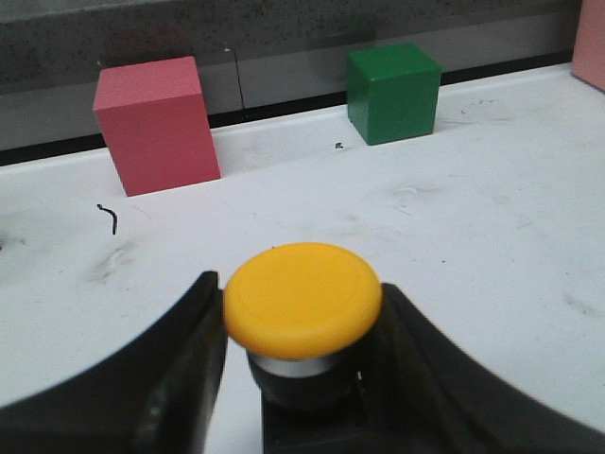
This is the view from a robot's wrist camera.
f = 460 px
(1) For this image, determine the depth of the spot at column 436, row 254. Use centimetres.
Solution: 23.4 cm
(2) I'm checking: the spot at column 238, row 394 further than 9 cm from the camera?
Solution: yes
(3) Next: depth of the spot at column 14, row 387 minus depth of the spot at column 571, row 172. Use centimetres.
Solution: -9.1 cm
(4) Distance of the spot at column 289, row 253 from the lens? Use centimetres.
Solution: 12.1 cm
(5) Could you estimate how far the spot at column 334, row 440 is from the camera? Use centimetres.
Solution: 11.2 cm
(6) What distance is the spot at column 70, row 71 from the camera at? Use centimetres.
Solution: 30.7 cm
